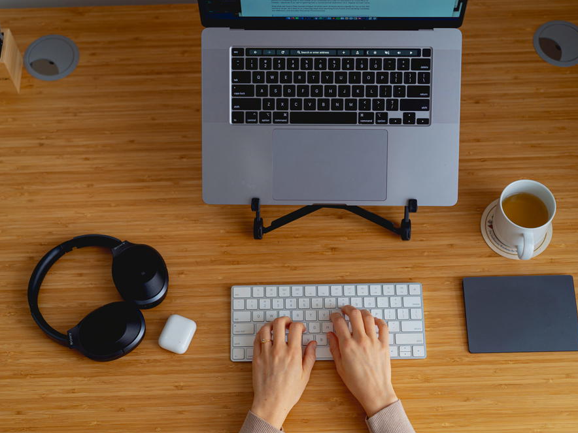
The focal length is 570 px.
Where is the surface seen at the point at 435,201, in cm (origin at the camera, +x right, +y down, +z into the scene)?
(26, -3, 101)

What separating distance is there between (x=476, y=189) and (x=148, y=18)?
29.5 inches

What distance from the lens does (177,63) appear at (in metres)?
1.15

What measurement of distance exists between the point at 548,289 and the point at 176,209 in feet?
2.28

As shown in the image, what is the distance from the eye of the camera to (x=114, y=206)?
108cm

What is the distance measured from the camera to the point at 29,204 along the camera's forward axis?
1.08 metres

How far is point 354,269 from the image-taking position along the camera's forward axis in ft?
3.41

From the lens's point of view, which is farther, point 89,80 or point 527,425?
point 89,80

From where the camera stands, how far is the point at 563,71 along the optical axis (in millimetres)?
1135

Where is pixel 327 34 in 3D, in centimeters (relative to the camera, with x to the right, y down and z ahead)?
(7, -32, 99)

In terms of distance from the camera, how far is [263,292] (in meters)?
1.02

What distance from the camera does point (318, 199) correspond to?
101 cm

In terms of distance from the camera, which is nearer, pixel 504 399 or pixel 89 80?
pixel 504 399

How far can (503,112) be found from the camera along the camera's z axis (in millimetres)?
1118

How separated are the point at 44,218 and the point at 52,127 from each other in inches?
7.4

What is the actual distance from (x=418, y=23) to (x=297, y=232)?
426 millimetres

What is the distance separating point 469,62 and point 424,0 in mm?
246

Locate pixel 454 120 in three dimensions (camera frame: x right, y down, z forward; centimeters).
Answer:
(29, -17, 99)

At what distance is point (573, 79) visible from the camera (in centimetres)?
113

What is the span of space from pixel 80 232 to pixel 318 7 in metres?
0.60
